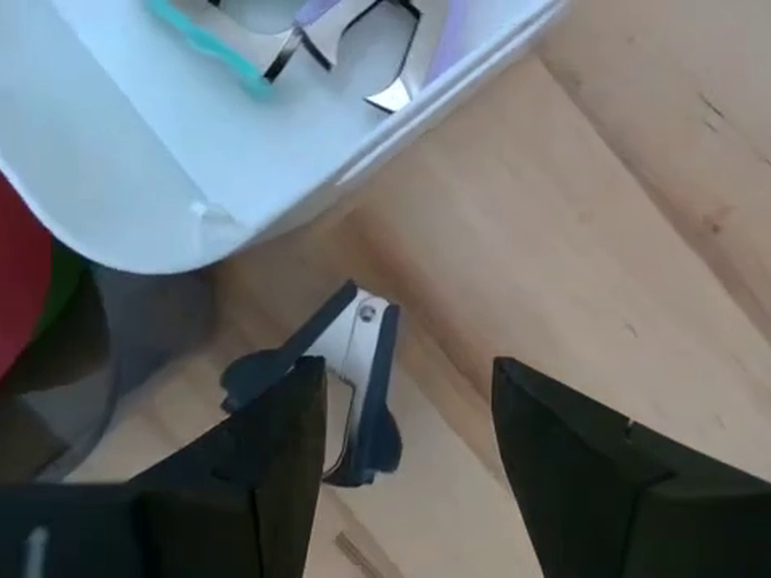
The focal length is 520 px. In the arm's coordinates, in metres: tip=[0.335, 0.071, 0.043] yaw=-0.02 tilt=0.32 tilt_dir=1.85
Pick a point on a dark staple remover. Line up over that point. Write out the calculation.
Dark staple remover: pixel (352, 381)
Spot straight below the gripper: (415, 347)
Offset right in the picture ≈ -0.017 m
Offset up in the picture ≈ -0.007 m
Picture right, in the arm's axes = (cos(yaw), sin(yaw)) = (cos(-0.02), sin(-0.02)) = (1.000, -0.020)
Picture up, in the arm's axes = (-sin(yaw), cos(yaw)) = (0.020, 1.000)
Move = offset right × picture right + offset up × picture up = -0.017 × (1.000, -0.020) + (-0.007) × (0.020, 1.000) = (-0.017, -0.007) m
New position = tip + move = (0.335, 0.071) + (-0.017, -0.007) = (0.318, 0.064) m
Length of the move = √((-0.017)² + (-0.007)²) = 0.018 m
Lined up before moving (within 0.02 m)? 0.018 < 0.02, so yes
